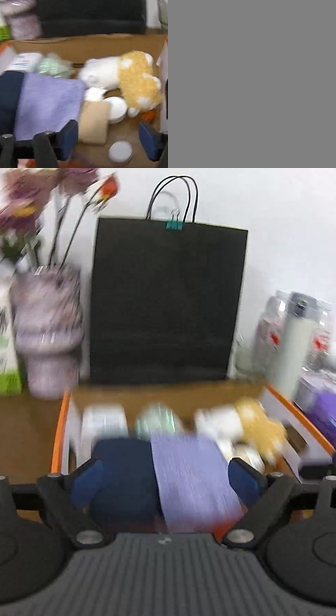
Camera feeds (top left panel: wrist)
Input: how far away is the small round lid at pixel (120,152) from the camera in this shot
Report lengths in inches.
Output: ~9.0 inches.
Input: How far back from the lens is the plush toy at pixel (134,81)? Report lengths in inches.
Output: ~10.4 inches.
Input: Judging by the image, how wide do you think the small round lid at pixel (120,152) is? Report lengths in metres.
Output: ~0.031 metres.
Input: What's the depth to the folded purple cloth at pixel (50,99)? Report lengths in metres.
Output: ~0.274 metres.
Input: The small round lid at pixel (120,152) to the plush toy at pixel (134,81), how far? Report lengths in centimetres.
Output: ~9.7 centimetres.
